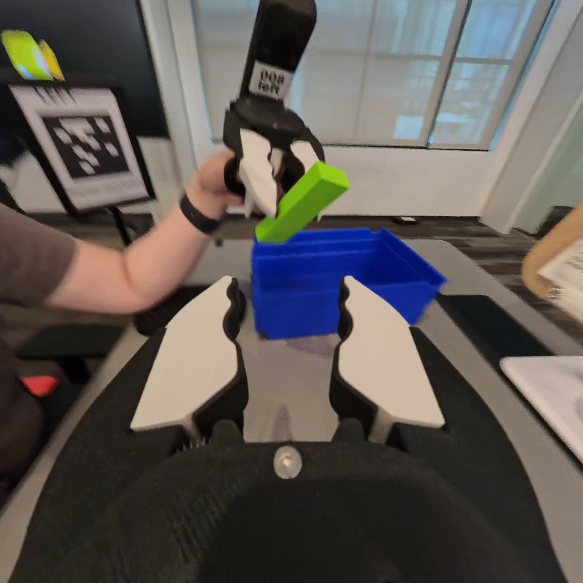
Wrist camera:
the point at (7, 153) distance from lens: 113.8 centimetres
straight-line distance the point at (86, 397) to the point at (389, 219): 320.6 centimetres
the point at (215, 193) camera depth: 32.4 centimetres
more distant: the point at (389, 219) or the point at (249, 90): The point at (389, 219)
